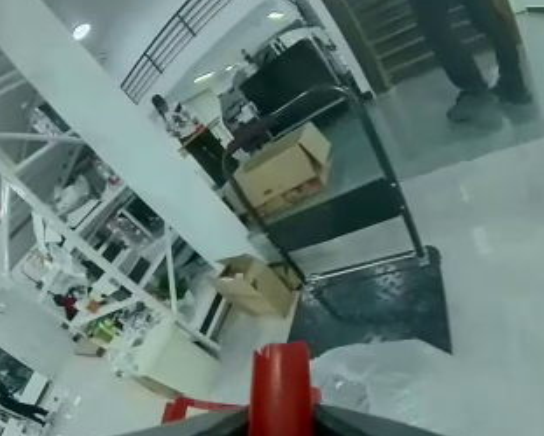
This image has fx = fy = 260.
distance from the surface at column 287, row 284 to the surface at column 354, row 253	0.41 m
the surface at column 287, row 284 range from camera	1.43 m
the surface at column 452, row 163 depth estimate	1.01 m
depth to the surface at column 130, row 400	1.67 m
the surface at column 298, row 35 depth (from camera)	2.58 m
